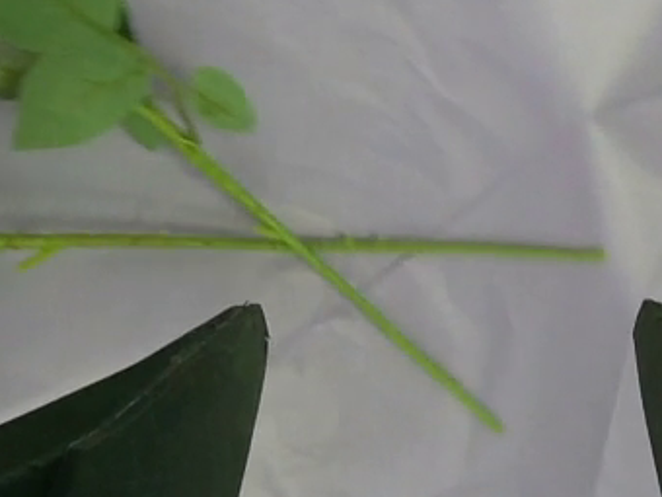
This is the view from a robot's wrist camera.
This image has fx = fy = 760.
how far left or right do the fingers have to go to be in line with the green stem near (187, 149)
Give it in centimeters. Format: JSON Positive means right.
=> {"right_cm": -9.4}
How far forward is the green stem near (187, 149), measured from the fingertips along where the gripper points (centimeters)? Format: JSON
=> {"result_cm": 11.5}
